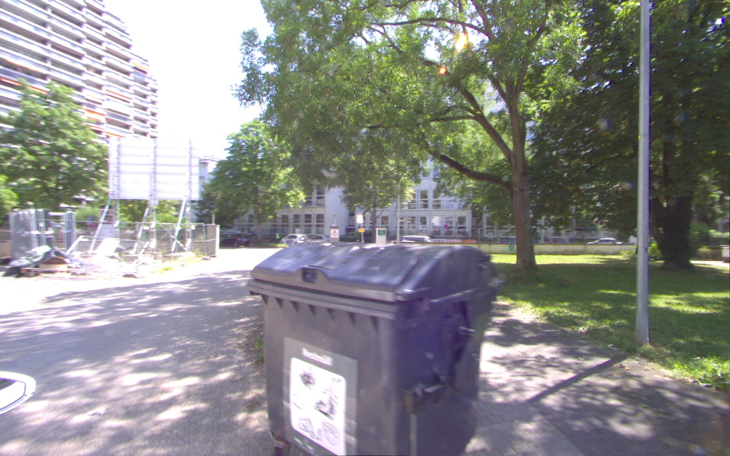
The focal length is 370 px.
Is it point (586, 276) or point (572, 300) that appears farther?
point (586, 276)

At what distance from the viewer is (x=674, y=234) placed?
1379 cm

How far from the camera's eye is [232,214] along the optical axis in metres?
45.2

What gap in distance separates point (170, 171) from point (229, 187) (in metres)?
17.5

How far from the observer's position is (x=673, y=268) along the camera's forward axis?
13.7 meters

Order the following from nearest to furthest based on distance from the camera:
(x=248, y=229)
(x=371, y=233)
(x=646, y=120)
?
1. (x=646, y=120)
2. (x=371, y=233)
3. (x=248, y=229)

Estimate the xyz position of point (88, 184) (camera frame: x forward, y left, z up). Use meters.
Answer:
(25.65, 19.05, 3.34)

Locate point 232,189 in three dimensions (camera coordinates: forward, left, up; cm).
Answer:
(3957, 1410, 469)

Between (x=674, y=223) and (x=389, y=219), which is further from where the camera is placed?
(x=389, y=219)

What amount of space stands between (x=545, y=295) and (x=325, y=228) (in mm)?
44046

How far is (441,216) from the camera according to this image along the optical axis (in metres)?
54.3

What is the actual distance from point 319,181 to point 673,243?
13.1m

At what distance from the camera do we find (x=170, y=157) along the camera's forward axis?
22.4 m

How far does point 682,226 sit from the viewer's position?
13.7 metres

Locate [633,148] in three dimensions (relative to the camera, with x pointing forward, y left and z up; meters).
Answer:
(15.07, -10.83, 3.38)

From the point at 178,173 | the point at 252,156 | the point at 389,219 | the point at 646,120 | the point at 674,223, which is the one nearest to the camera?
the point at 646,120

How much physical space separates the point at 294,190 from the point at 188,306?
3533 centimetres

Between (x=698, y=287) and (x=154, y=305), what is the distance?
41.6 ft

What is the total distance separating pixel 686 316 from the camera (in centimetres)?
584

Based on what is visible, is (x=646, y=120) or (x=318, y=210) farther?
(x=318, y=210)

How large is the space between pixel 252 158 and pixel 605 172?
1342 inches

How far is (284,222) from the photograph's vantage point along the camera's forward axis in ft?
170

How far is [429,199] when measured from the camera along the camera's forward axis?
5481cm
